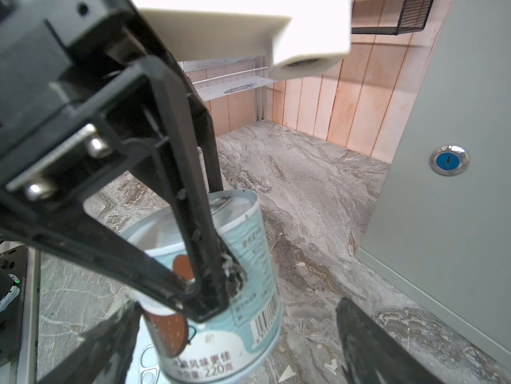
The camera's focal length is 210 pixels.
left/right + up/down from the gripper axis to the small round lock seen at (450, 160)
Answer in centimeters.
right by 19.7 cm / up by 2.1 cm
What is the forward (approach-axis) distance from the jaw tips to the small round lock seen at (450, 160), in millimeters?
120 mm
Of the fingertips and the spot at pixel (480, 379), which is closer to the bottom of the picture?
the spot at pixel (480, 379)
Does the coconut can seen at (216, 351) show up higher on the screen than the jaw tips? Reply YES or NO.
NO
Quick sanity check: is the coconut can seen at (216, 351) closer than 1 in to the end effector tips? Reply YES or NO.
YES
